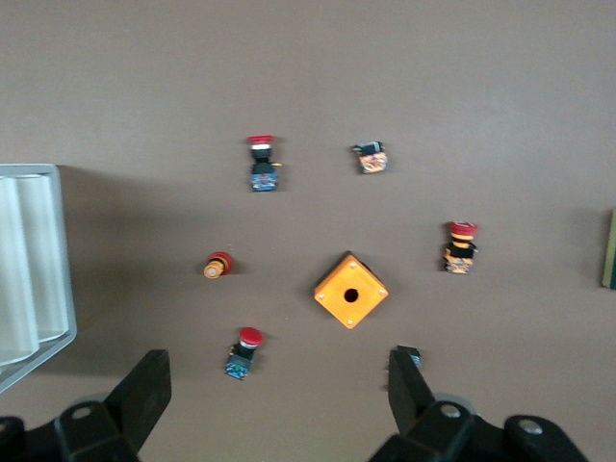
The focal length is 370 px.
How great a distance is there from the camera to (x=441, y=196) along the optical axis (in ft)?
1.84

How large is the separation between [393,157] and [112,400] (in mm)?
500

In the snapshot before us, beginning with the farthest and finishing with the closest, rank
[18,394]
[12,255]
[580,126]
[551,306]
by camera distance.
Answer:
[18,394], [551,306], [580,126], [12,255]

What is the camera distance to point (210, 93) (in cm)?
53.5

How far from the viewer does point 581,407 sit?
0.62 m

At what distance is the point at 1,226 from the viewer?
476 millimetres

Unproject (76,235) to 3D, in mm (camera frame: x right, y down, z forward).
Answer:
(-367, 0, 580)

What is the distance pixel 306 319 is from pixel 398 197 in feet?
0.79

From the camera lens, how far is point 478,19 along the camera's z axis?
1.676 feet

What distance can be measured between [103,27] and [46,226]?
29.8cm

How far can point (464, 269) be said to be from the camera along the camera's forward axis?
0.55 m

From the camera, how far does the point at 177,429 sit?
645mm

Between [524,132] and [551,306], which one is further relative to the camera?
[551,306]

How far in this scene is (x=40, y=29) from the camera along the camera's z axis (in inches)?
20.54

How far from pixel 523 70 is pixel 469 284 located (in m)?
0.32

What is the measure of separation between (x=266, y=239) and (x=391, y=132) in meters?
0.24

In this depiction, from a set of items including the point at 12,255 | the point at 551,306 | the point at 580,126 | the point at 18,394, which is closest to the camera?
the point at 12,255

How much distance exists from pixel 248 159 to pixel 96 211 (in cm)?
25.1

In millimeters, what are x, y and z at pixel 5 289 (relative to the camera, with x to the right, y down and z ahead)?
(-404, 71, 489)

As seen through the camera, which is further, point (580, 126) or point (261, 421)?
point (261, 421)

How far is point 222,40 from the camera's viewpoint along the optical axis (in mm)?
521

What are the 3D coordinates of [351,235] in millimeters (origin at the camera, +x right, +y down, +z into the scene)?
(63, 0, 573)
